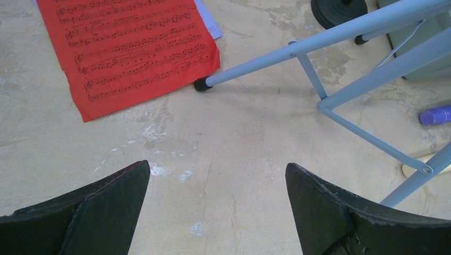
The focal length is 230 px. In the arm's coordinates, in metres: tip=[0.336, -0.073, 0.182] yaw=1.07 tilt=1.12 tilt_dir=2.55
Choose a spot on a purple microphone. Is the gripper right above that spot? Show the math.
Purple microphone: at (436, 116)
Spot straight below the gripper: (198, 180)
Offset right in the picture: about 0.395 m
Offset up in the picture: about 0.109 m
Picture right, in the arm's axes = (cos(yaw), sin(yaw)) = (cos(1.07), sin(1.07)) = (0.480, 0.877)
Picture up, in the arm's axes = (-sin(yaw), cos(yaw)) = (-0.877, 0.480)
Move = offset right * picture right + offset up * picture up = 0.395 * (0.480, 0.877) + 0.109 * (-0.877, 0.480) = (0.094, 0.399) m
New position = tip + move = (0.336, -0.073) + (0.094, 0.399) = (0.430, 0.326) m
Distance to move = sqrt(0.094^2 + 0.399^2) = 0.410 m
Lined up (within 0.02 m)? 0.410 >= 0.02, so no
